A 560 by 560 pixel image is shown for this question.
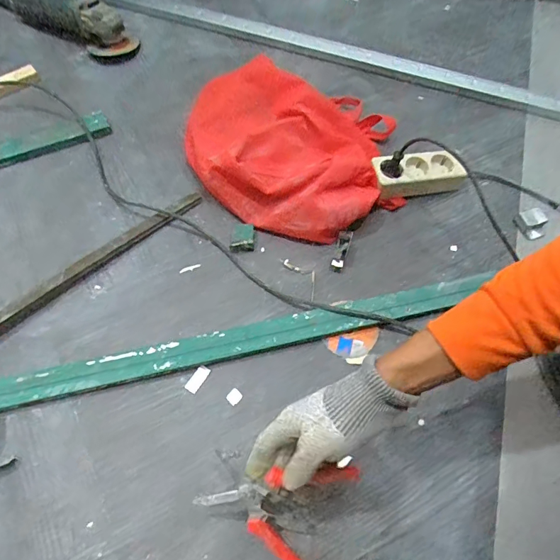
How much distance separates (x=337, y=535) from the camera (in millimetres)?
483

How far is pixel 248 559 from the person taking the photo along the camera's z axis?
47.4cm

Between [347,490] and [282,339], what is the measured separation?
0.200 m

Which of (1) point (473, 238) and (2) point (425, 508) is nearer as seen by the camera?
(2) point (425, 508)

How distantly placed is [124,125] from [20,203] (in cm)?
22.2

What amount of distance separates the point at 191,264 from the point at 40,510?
359 mm

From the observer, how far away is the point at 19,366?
552 mm

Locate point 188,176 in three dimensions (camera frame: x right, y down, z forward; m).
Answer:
(-0.153, -0.172, 0.697)

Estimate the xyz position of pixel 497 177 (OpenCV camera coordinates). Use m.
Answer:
(0.372, -0.175, 0.714)

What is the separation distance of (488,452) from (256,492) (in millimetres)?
301

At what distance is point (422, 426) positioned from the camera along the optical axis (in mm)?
544

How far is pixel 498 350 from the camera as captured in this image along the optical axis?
35.2 centimetres

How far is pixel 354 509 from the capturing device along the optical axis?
0.496m

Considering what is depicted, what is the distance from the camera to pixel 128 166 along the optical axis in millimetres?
720

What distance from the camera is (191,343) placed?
56.3cm

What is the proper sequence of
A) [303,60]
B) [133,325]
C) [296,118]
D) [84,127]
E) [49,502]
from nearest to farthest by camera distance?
[49,502], [133,325], [296,118], [84,127], [303,60]

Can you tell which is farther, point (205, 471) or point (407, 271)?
point (407, 271)

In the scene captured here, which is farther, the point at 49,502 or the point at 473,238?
the point at 473,238

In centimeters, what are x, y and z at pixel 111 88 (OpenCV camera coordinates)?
(-31.1, -35.5, 77.4)

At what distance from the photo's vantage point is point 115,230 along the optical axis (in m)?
0.665

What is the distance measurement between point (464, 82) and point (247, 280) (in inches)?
22.52

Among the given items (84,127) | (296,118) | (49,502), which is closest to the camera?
(49,502)

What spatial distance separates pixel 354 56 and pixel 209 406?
70.4 cm
